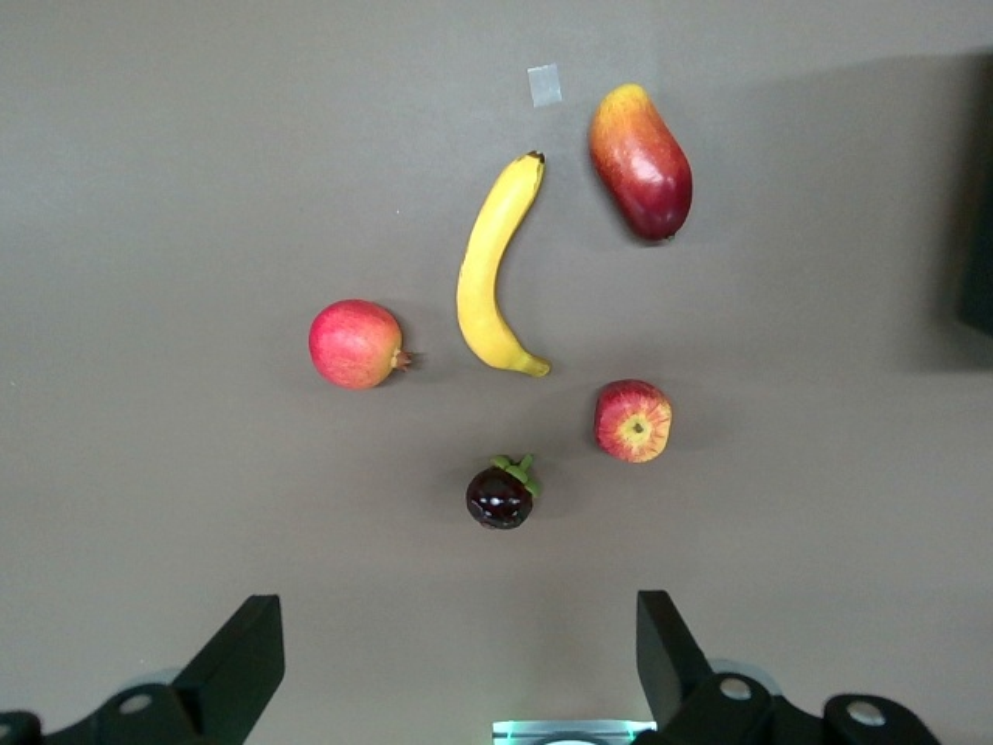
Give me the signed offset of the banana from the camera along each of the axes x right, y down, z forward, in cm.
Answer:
(-1.1, -3.8, 51.6)
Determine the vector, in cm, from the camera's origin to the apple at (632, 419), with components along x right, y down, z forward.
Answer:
(10.9, 3.4, 49.9)
